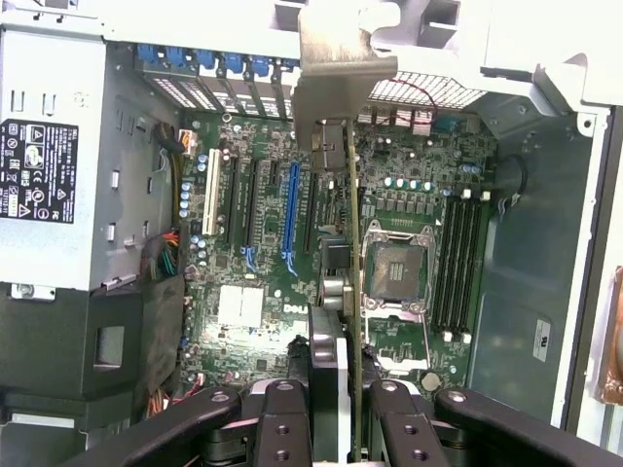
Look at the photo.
### Where along the depth axis is the CPU socket at x=394, y=269, counting from the camera? Answer in a sentence.
The CPU socket at x=394, y=269 is at a depth of 40.0 cm.

### What's the z-distance of the motherboard at x=253, y=243 from the camera? Answer in a sentence.
In camera coordinates, the motherboard at x=253, y=243 has a depth of 39.6 cm.

### Estimate the true distance between the motherboard at x=253, y=243 and the CPU socket at x=394, y=269. Answer in a sentence.
The direct distance between the motherboard at x=253, y=243 and the CPU socket at x=394, y=269 works out to 14.9 cm.

### Can you measure the point at x=455, y=91 to the point at x=177, y=137? Answer in a sentence.
The distance from the point at x=455, y=91 to the point at x=177, y=137 is 26.1 cm.

